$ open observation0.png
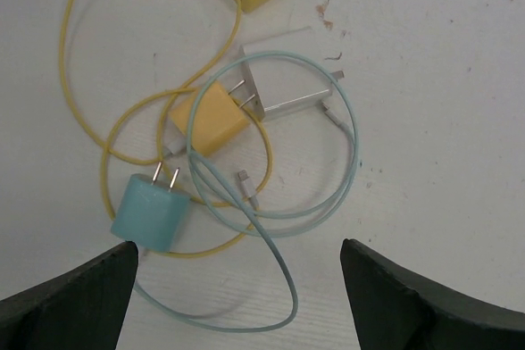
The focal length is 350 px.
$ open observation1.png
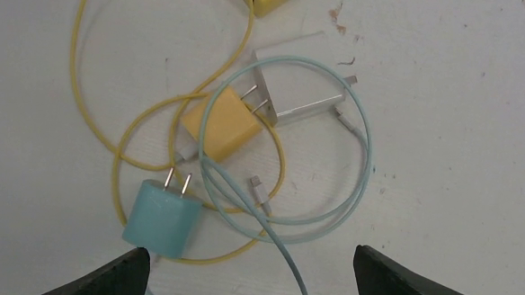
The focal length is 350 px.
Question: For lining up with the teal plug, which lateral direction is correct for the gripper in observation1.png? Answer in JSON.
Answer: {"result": "left"}

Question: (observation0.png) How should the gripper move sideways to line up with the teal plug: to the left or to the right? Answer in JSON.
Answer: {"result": "left"}

